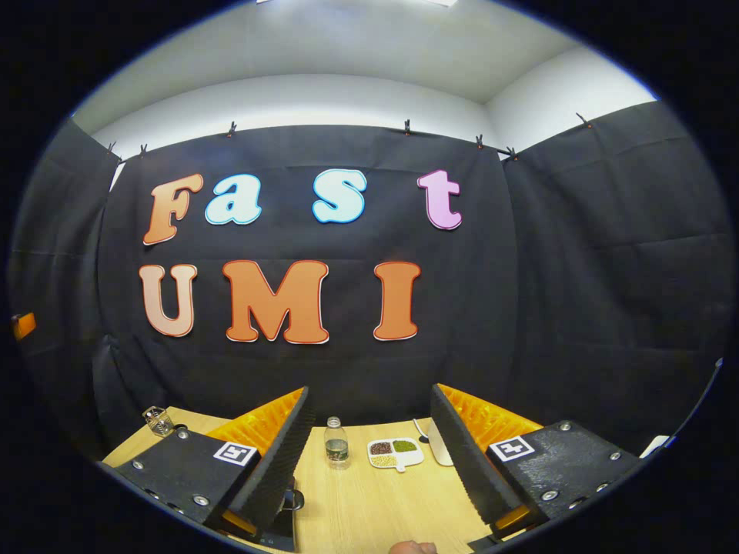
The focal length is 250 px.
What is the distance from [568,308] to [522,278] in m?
0.28

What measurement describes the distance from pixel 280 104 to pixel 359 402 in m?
1.92

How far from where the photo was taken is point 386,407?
80.2cm

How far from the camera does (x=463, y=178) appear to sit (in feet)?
3.16

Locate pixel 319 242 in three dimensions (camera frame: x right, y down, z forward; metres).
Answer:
(-0.165, -0.130, 0.804)

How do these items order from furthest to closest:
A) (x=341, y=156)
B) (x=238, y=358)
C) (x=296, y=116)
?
(x=296, y=116)
(x=341, y=156)
(x=238, y=358)

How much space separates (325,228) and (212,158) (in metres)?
0.63

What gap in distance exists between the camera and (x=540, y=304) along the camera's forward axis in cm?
80.9

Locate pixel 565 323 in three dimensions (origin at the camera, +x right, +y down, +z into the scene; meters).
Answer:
(0.716, 0.187, 0.674)

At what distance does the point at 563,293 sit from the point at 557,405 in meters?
0.48

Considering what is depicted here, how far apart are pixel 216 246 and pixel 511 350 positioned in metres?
1.25

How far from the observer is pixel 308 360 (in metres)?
0.77

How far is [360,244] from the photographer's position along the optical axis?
0.83 metres

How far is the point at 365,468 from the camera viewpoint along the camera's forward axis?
1.543ft

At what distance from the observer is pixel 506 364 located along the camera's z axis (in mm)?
888

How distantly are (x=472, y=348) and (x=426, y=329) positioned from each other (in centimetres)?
22.5

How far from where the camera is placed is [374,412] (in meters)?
0.79

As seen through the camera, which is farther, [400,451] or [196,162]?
[196,162]

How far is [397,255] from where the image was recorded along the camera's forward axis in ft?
2.83

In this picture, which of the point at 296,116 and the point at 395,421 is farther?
the point at 296,116

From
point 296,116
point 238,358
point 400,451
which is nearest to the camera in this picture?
point 400,451

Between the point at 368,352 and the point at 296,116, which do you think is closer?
the point at 368,352

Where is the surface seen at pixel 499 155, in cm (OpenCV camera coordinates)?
(70.8, -75.6, 105.9)
